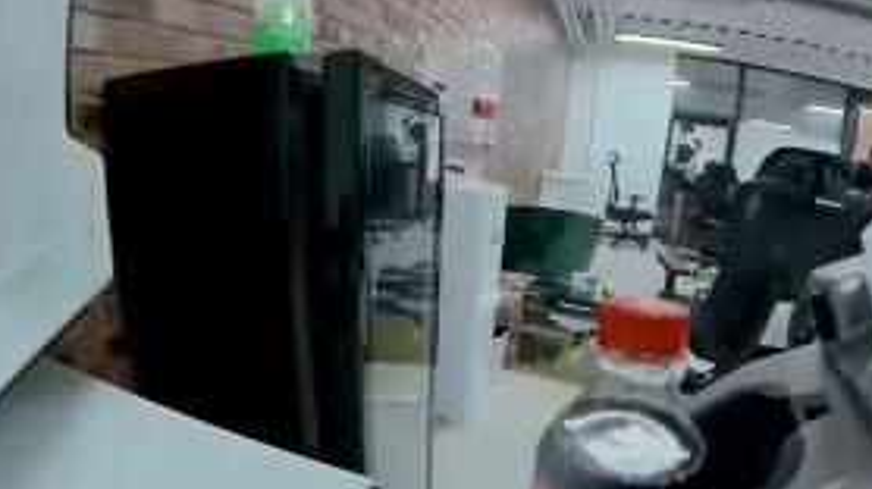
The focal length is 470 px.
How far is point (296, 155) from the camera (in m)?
0.49
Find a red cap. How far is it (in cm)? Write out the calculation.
Pixel: (641, 327)
Opposite edges: (600, 330), (688, 330)
Span in the image = 688 - 600 = 88 px
Actual span ≈ 2.9 cm
Distance = focal length * actual span / span in the image = 470 * 2.9 / 88 = 15.5 cm
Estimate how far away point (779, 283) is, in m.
1.32
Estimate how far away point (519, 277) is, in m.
2.38
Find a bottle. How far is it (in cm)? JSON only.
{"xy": [622, 456], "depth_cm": 13.9}
